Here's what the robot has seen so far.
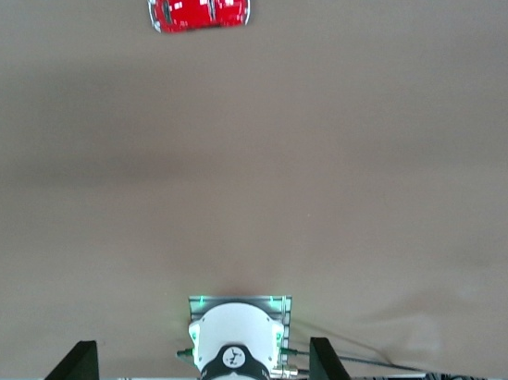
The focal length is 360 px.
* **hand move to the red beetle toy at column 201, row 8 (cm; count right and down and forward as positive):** -2.1, -27.0, 26.7
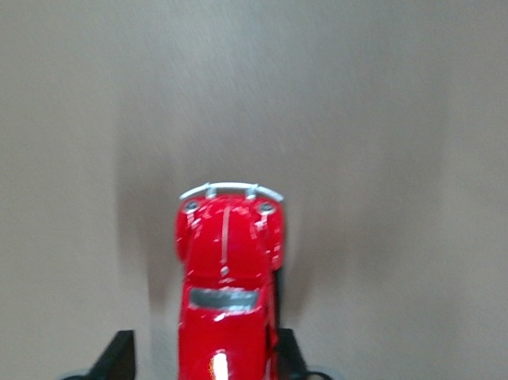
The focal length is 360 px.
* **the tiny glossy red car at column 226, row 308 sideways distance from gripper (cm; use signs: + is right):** 1.0
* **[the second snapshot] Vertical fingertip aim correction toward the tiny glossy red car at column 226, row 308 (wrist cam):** up
